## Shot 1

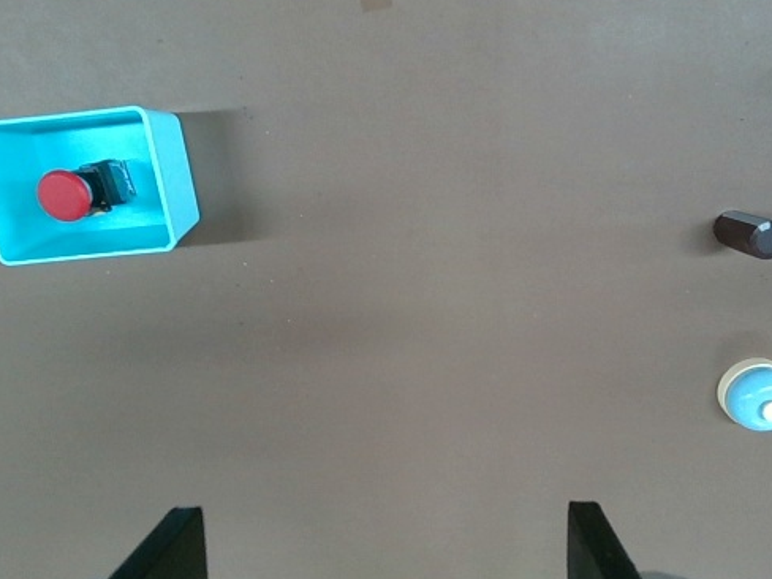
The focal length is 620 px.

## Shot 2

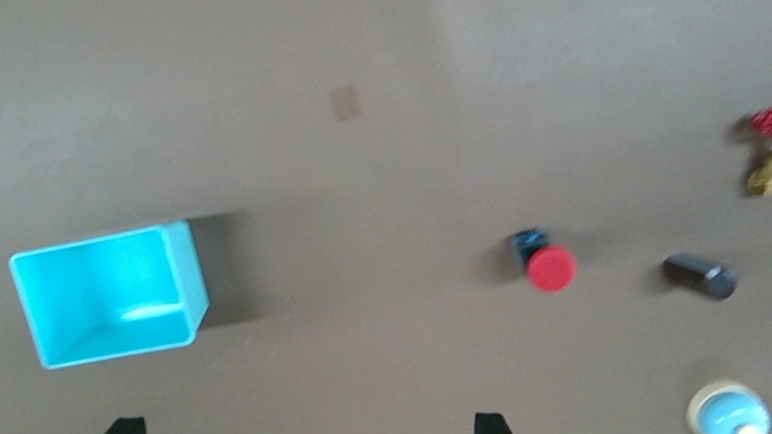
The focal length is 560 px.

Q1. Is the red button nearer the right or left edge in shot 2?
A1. right

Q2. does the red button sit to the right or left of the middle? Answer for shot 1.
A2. left

